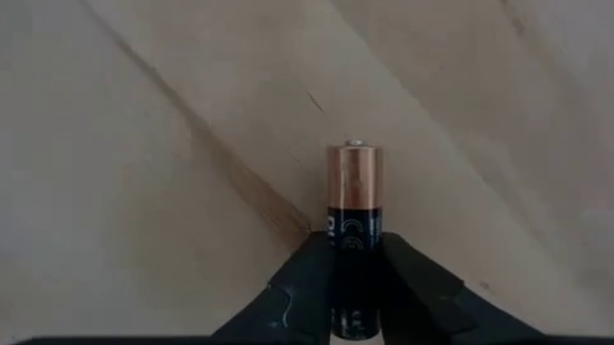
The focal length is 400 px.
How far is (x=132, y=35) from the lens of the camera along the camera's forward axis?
0.351 feet

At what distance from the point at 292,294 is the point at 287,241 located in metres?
0.046

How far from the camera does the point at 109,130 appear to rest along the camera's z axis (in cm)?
11.0

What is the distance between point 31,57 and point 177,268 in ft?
0.224

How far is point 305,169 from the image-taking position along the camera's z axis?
4.39 inches

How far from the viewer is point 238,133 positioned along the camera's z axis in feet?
0.361

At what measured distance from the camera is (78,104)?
0.109 metres

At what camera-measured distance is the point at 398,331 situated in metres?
0.080

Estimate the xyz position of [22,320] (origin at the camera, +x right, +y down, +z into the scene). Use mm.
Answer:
(-82, 43, 115)

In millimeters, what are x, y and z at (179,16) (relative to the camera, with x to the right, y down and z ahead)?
(-34, -41, 106)

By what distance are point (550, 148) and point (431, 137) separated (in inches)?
1.35

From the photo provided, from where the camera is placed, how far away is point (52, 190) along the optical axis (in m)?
0.111

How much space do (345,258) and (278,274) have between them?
0.023m

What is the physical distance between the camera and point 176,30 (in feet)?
0.351

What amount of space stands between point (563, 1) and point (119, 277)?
0.474ft

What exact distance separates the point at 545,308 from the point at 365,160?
7.5 cm

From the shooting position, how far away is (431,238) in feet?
0.375

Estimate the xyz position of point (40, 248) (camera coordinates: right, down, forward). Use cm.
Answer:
(-7.5, 2.1, 11.3)
